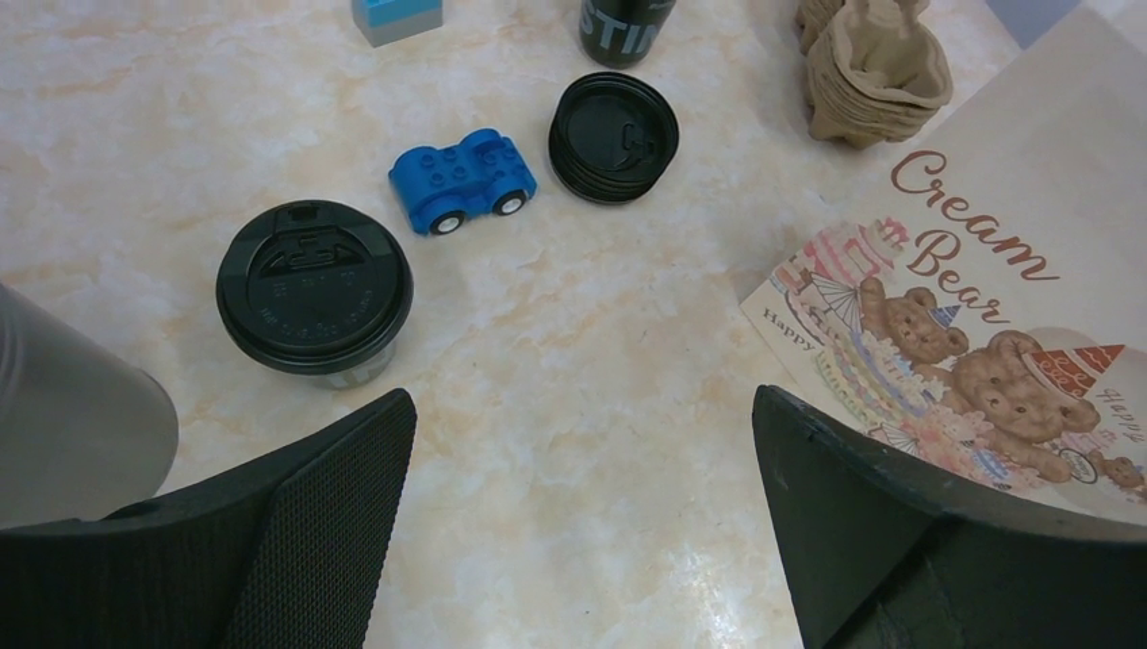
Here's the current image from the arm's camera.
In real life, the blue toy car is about 0.094 m long.
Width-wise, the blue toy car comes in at 0.050 m.
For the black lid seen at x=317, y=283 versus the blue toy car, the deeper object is the blue toy car.
